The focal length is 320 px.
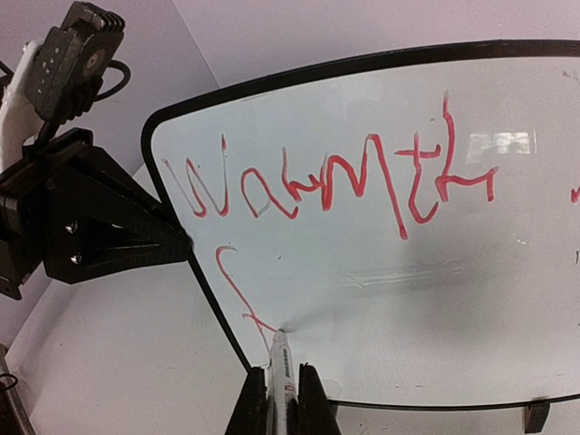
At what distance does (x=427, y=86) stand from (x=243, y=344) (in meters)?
0.178

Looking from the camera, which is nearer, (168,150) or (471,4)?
(168,150)

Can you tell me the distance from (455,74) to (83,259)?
19.2cm

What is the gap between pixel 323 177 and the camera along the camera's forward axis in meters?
0.122

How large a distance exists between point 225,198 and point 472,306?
0.124 metres

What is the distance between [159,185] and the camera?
0.150m

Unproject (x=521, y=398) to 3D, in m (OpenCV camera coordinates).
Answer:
(0.153, 0.119, 0.152)

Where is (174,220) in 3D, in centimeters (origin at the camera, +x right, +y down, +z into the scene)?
(-5.9, 0.1, 15.9)

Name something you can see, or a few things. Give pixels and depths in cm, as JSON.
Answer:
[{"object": "white marker", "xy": [282, 360], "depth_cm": 11.4}]

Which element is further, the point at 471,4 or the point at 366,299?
the point at 471,4

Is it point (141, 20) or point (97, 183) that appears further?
point (141, 20)

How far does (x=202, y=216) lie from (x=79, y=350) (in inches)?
13.54

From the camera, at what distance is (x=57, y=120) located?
0.383 ft

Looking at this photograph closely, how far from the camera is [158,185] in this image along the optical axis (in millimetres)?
150

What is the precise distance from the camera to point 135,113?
0.576m

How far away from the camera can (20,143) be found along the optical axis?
122mm

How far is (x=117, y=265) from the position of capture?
0.519 feet

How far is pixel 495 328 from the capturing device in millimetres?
131
